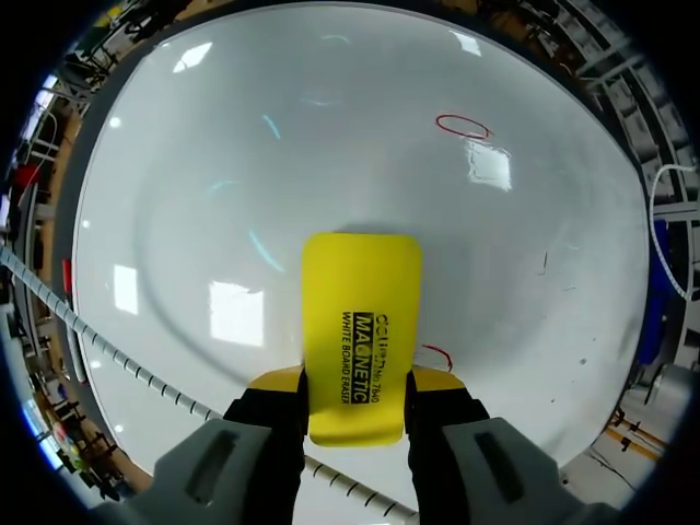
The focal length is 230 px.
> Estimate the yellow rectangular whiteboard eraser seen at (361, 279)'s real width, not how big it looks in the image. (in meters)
~0.04 m.
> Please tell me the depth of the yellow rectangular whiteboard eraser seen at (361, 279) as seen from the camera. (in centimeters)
~9 cm.
